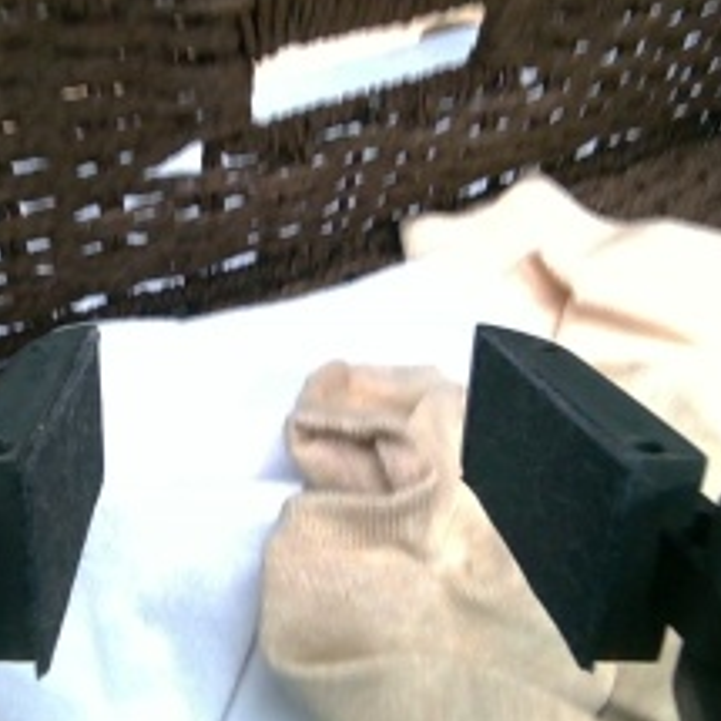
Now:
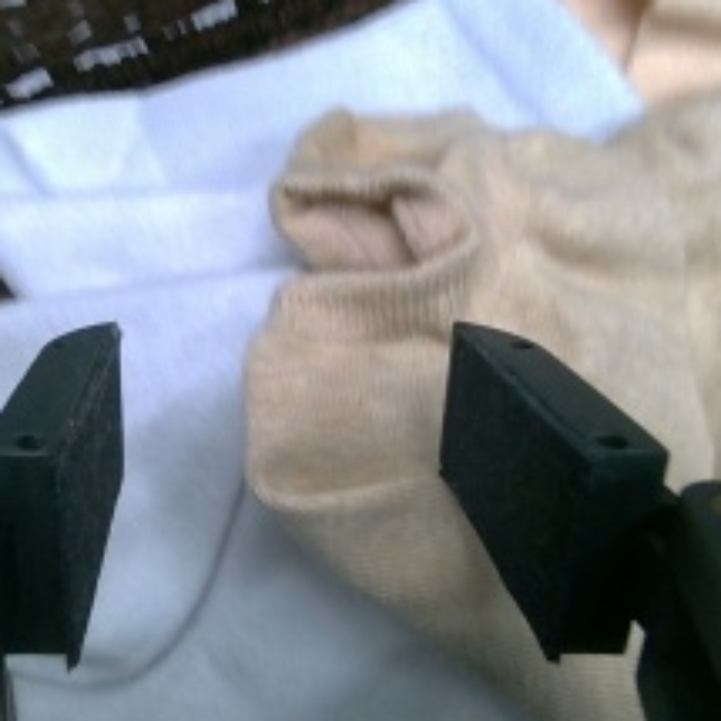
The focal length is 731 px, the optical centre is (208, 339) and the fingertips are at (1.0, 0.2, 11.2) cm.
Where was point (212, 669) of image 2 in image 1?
out of view
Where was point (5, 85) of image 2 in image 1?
[70, 302]
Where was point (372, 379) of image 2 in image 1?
[357, 577]
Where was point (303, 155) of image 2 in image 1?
[310, 397]
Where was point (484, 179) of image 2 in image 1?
[444, 428]
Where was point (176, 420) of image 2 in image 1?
[197, 597]
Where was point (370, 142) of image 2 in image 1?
[359, 388]
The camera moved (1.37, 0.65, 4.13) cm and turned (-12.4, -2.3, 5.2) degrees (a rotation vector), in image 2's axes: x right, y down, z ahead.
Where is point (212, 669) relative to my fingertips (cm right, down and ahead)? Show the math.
Same point in image 1: out of view, so can't triangulate
Depth ≈ 12.3 cm
Right of the camera = (x - centre x) * depth / focal length = (212 - 208) * 12.3 / 731 = 0.1 cm
Down from the camera = (y - centre y) * depth / focal length = (669 - 339) * 12.3 / 731 = 5.6 cm
Offset = (right, down, depth) - fingertips = (0.1, 5.6, 12.3) - (1.0, 0.2, 11.2) = (-0.9, 5.4, 1.1) cm
If I closed now, would that point be between the fingertips? no
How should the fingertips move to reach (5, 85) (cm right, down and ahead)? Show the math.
Same point in image 1: (70, 302)
Lens distortion: small
Without the rotation = (70, 302) rotated by (12.4, 2.3, -5.2) degrees = (86, 152)
Parallax in x = 86 - 5 = 81 px
Pixels from centre = 86 - 208 = -122 px
Depth = (focal length * move right - pixels from centre * move ahead) / parallax = (731 * 1.37 - (-122) * 4.13) / 81 = (1001.47 - (-503.86)) / 81 = 1505.33 / 81 = 18.6 cm
Right of the camera = (x - centre x) * depth / focal length = (5 - 208) * 18.6 / 731 = -5.2 cm
Down from the camera = (y - centre y) * depth / focal length = (85 - 339) * 18.6 / 731 = -6.5 cm
Offset = (right, down, depth) - fingertips = (-5.2, -6.5, 18.6) - (1.0, 0.2, 11.2) = (-6.2, -6.7, 7.4) cm
If I closed now, would that point be between the fingertips? no
